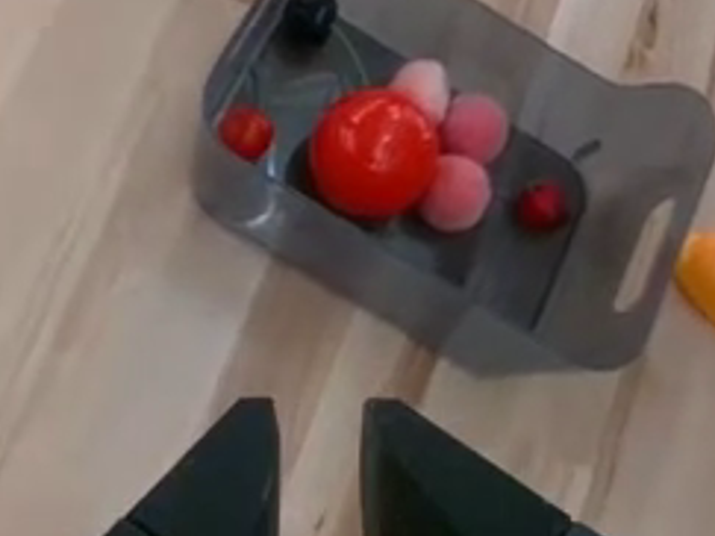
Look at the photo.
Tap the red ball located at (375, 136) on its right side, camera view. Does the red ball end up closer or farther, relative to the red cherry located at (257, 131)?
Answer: Closer
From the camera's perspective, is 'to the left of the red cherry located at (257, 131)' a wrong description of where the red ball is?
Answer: Yes
